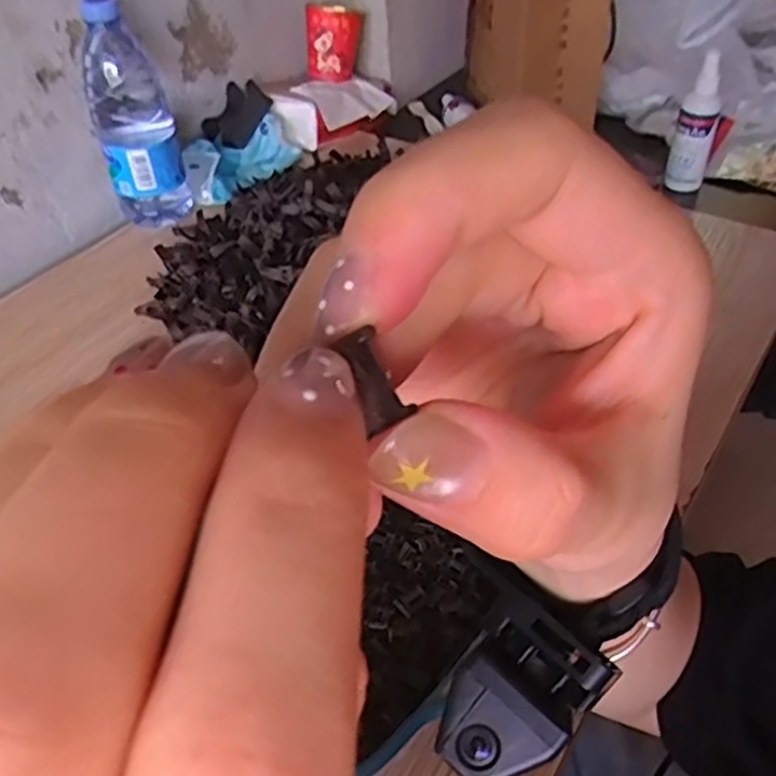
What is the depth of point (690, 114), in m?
0.75
